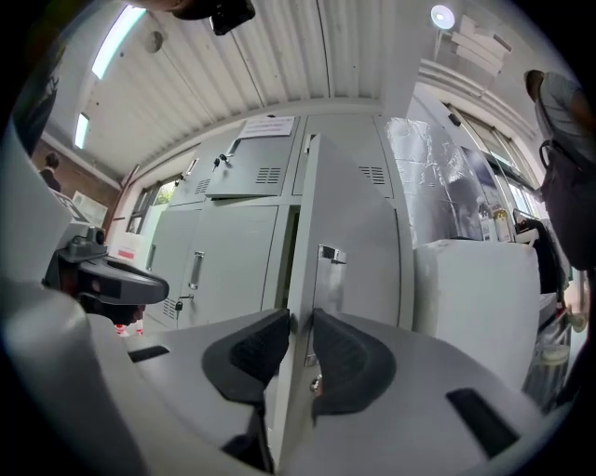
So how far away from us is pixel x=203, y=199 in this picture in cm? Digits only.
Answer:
43.7
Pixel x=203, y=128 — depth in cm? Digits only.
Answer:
139.4
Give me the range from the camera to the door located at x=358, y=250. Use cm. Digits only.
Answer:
15.4
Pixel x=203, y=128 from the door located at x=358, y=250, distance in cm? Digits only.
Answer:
243.3
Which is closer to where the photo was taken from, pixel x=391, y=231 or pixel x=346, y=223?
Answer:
pixel x=346, y=223
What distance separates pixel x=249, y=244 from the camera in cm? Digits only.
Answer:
34.3
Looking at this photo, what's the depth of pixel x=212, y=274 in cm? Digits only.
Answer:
33.7
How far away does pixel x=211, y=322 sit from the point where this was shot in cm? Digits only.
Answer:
29.7
